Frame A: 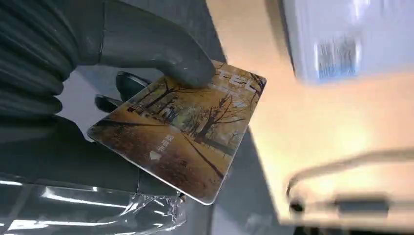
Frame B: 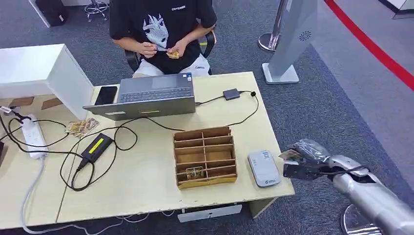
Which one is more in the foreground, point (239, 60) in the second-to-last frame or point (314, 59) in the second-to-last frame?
point (314, 59) in the second-to-last frame
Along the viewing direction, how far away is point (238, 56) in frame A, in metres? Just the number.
0.192
